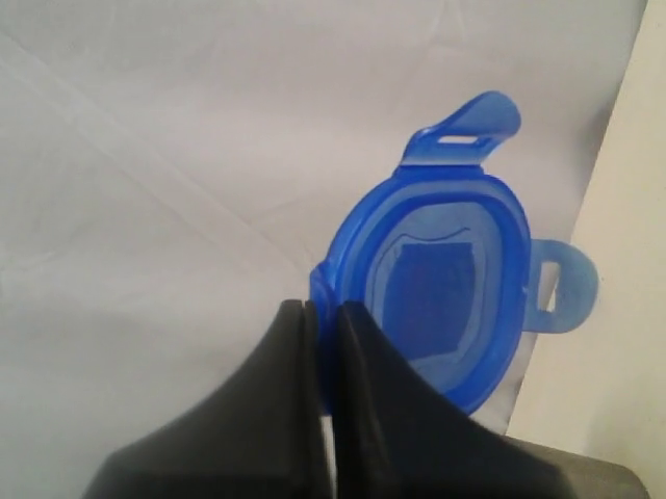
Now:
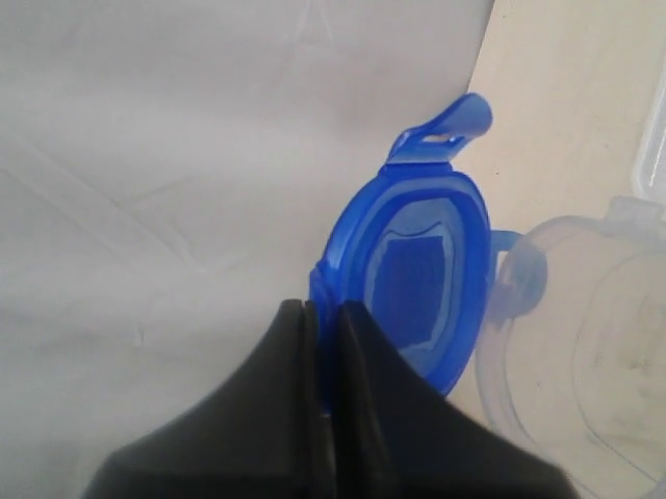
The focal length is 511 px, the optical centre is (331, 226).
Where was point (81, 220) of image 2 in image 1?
[213, 239]
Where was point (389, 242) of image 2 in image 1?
moved
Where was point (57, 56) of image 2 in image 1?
[193, 77]
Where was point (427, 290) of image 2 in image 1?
moved
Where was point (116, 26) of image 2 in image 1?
[247, 44]
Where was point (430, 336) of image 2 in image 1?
moved
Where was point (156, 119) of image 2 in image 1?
[284, 135]
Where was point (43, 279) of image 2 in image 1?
[177, 296]
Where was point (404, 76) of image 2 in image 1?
[545, 76]
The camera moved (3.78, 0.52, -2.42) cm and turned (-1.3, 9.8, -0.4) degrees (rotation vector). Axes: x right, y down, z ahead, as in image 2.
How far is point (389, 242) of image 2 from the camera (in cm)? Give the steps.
Match in image 1: it moved, so can't triangulate
Estimated depth ≈ 15.0 cm
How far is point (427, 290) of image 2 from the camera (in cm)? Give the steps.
Match in image 1: it moved, so can't triangulate
Estimated depth ≈ 16.5 cm
